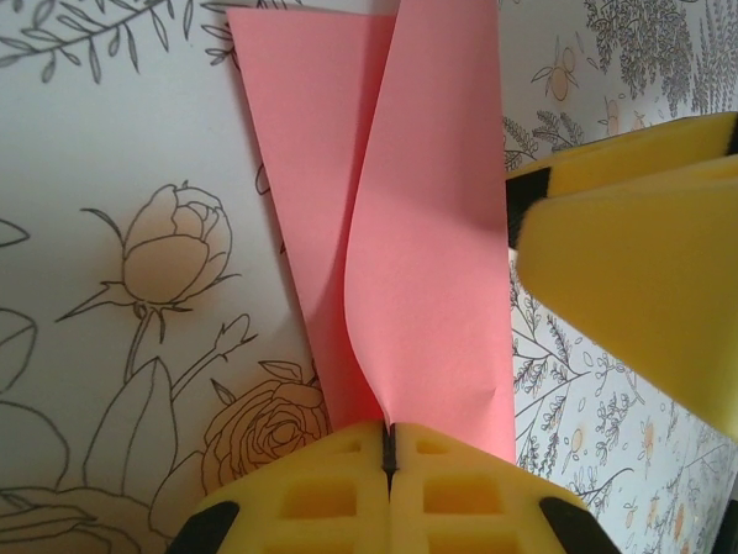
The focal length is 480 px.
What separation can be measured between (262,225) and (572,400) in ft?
0.469

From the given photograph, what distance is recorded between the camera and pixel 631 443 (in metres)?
0.227

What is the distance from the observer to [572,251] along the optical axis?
74mm

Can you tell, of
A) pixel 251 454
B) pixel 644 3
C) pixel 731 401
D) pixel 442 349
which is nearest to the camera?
pixel 731 401

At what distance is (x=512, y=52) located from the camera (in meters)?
0.134

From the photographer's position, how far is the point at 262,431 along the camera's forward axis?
0.086 metres

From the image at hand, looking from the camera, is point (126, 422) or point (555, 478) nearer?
point (126, 422)

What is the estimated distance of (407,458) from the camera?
0.247 feet

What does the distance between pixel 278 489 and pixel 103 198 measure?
47 mm

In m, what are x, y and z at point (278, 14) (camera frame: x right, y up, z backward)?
(-0.016, 0.045, -0.082)

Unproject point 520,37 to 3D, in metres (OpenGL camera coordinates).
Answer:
(0.044, 0.069, -0.136)

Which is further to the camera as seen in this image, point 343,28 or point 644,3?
point 644,3

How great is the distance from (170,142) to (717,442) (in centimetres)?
45.6

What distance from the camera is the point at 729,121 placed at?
112mm

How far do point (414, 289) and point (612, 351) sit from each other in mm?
43

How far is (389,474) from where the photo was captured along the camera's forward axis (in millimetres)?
71

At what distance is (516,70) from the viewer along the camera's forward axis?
5.33 inches

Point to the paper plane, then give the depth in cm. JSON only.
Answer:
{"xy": [431, 258], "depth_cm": 10.4}
